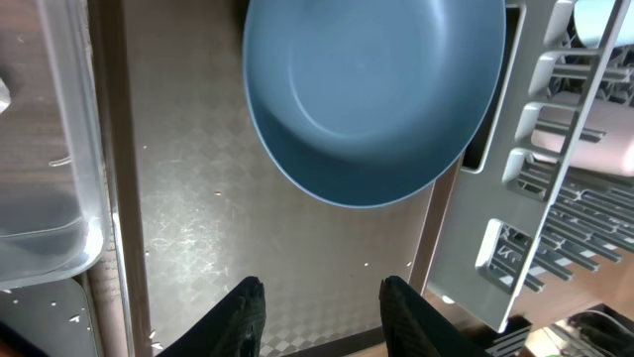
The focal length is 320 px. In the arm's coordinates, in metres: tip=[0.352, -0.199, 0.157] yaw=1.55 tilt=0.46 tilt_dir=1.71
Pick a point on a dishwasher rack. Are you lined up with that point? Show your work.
Dishwasher rack: pixel (491, 204)
Going straight down, the gripper lands at: (218, 148)
Error right in the picture ≈ 0.237 m
Error up in the picture ≈ -0.069 m
Picture right, in the arm's axes = (cos(yaw), sin(yaw)) = (cos(1.55), sin(1.55)) = (0.021, 1.000)
Picture up, in the arm's axes = (-sin(yaw), cos(yaw)) = (-1.000, 0.021)
Move = error right · picture right + error up · picture up = 0.237 · (0.021, 1.000) + (-0.069) · (-1.000, 0.021) = (0.074, 0.236) m
Target = tip + move = (0.352, -0.199) + (0.074, 0.236) = (0.426, 0.037) m
Length of the move = √(0.074² + 0.236²) = 0.247 m
Lined up (within 0.02 m)? 0.247 ≥ 0.02, so no
